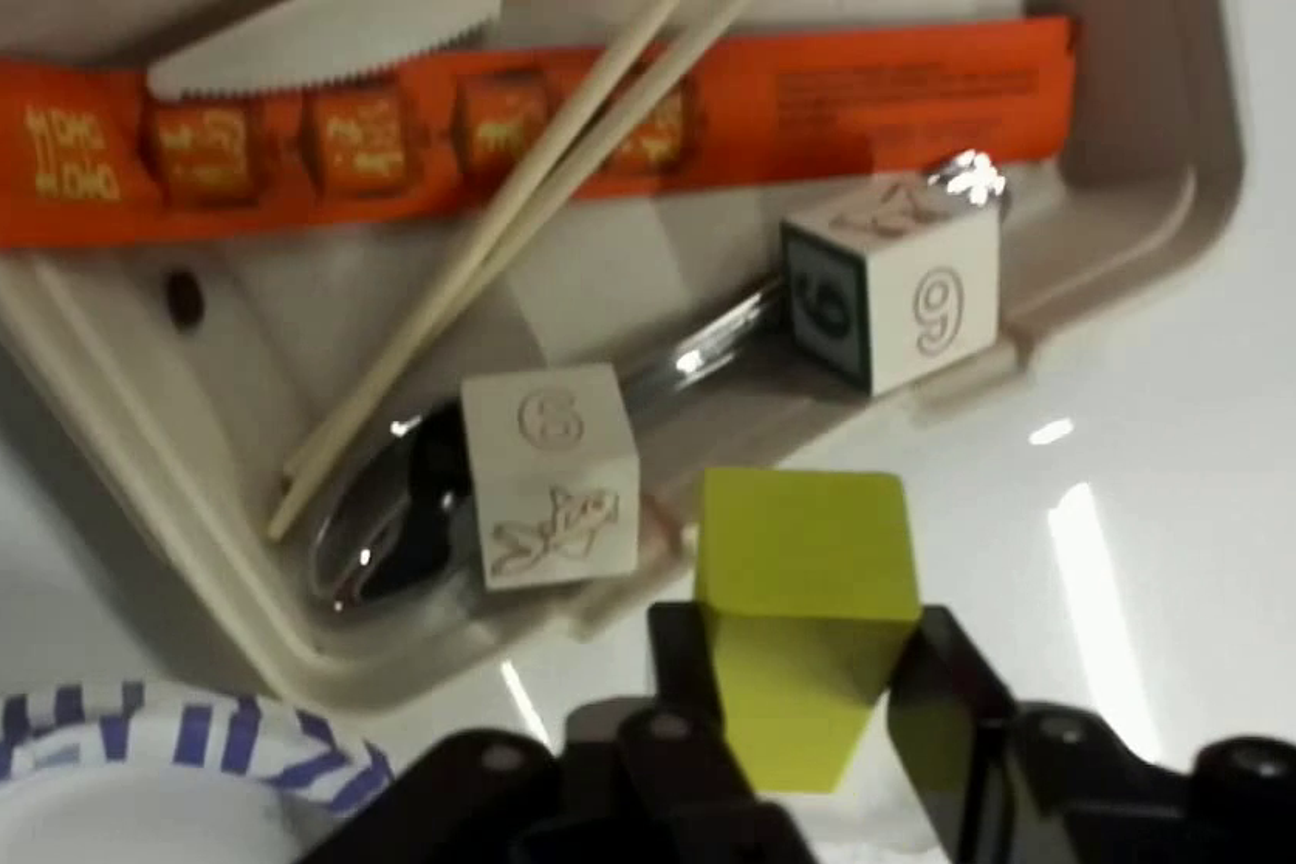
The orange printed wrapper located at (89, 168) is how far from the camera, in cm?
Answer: 18.8 centimeters.
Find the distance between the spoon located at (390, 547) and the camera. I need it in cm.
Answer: 22.1 centimeters.
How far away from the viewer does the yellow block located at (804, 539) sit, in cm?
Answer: 16.2 centimeters.
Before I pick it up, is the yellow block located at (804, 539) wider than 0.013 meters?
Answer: Yes.
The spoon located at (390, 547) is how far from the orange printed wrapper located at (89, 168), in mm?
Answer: 83 millimeters.
